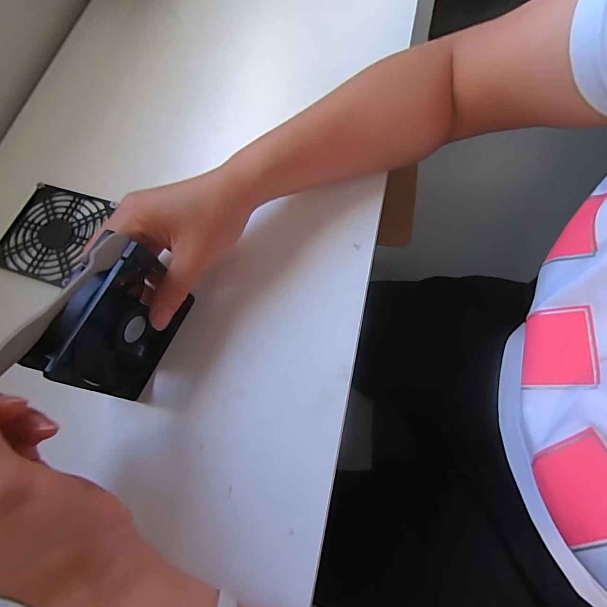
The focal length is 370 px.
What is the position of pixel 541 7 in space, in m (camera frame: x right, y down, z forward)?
(0.161, -0.199, 0.253)

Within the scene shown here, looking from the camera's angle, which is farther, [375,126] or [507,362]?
[507,362]

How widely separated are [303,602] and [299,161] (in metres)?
0.29

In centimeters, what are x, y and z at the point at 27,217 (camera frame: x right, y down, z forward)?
(-25.6, -8.0, 35.5)

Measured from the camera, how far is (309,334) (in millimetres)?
297

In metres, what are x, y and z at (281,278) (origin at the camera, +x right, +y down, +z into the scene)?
(-0.017, -0.021, 0.312)

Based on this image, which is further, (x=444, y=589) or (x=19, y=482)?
(x=444, y=589)

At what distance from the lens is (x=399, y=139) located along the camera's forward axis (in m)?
0.31

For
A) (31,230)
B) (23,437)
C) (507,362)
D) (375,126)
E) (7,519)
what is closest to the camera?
(7,519)

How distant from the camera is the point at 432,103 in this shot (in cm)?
30.3

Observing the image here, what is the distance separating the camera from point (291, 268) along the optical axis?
0.32 metres

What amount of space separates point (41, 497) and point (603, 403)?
0.995ft

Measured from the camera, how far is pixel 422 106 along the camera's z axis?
11.90 inches

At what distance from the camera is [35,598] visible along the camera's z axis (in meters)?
0.16

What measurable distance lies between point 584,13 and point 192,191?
0.26m

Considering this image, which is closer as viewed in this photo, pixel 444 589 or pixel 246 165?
pixel 246 165

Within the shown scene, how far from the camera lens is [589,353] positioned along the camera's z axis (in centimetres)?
24.0

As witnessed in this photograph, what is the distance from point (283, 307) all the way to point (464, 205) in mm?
492

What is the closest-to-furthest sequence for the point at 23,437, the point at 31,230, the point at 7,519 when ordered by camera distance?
the point at 7,519, the point at 23,437, the point at 31,230

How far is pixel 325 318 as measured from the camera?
0.30 m

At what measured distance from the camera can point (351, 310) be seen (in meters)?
0.30

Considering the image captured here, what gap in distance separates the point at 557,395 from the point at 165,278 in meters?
0.28

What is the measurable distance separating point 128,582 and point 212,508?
0.07 metres
